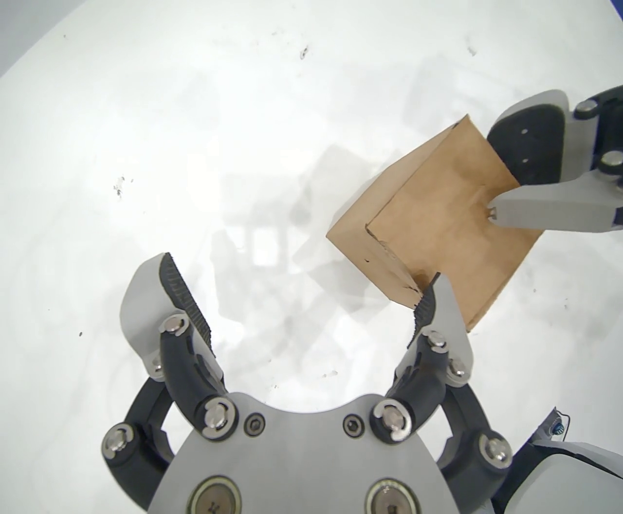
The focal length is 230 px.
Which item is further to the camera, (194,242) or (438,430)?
(438,430)

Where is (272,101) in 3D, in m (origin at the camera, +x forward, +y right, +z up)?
(0.176, -0.024, 0.125)

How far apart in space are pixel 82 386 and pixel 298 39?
32.3 centimetres

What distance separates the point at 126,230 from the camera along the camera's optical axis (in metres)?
0.17

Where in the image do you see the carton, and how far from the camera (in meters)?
(438, 234), 0.117 meters

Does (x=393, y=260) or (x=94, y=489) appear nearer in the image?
(x=393, y=260)

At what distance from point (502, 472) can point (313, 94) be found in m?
0.23

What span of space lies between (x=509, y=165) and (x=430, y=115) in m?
0.10

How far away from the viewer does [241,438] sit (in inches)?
2.22

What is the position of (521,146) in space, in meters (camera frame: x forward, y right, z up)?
(0.115, 0.116, 0.062)

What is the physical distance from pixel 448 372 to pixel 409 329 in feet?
0.45

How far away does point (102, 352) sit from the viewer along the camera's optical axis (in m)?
0.17

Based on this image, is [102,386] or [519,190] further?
[102,386]

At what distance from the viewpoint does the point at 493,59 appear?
7.88 inches

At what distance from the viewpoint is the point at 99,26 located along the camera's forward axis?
0.503 feet

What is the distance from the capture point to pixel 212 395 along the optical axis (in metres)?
0.06

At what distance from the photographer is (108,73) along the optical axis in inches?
6.21

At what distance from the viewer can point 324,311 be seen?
0.19 meters
